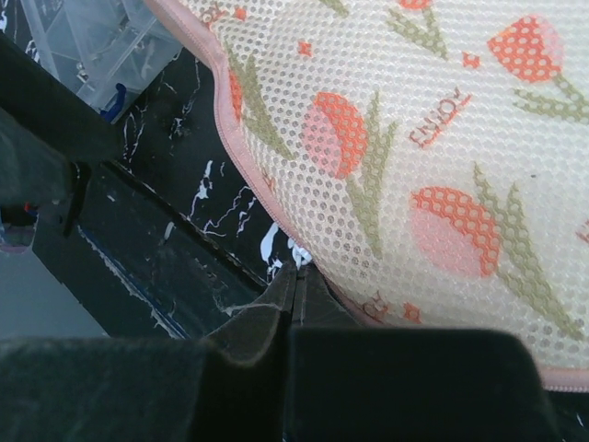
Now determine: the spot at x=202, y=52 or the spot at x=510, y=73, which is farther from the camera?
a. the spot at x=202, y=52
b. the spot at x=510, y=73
a.

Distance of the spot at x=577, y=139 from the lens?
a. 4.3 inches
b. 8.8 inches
a.

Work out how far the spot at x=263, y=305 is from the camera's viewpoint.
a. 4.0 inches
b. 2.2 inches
a.

